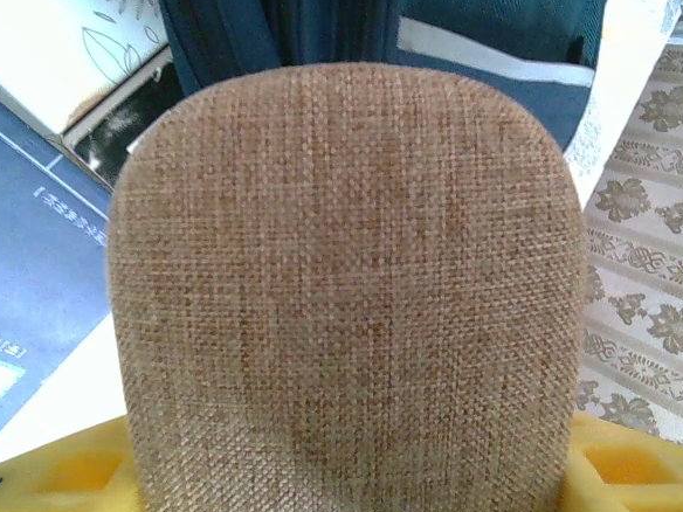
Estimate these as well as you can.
Between the student bag at (491,9) and the brown woven pouch at (345,302), the greater distance from the camera belongs to the student bag.
Of the pair the spot at (98,292) and the spot at (556,500), the one farther out is the spot at (98,292).
Measured from the camera, the spot at (111,369) is 24.5 cm away.
Relative to the camera, the spot at (170,472) sits at a depth of 6.0 cm.
